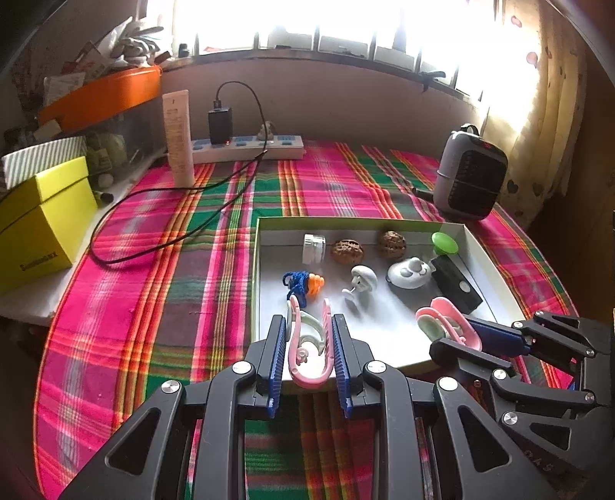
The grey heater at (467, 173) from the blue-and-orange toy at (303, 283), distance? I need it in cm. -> 27.9 centimeters
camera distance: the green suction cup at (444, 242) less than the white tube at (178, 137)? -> yep
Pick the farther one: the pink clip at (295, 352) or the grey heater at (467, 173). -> the grey heater
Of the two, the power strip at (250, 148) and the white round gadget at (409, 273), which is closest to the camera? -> the white round gadget
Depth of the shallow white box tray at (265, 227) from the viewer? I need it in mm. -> 217 millimeters
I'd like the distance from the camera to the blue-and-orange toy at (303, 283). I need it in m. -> 0.182 meters
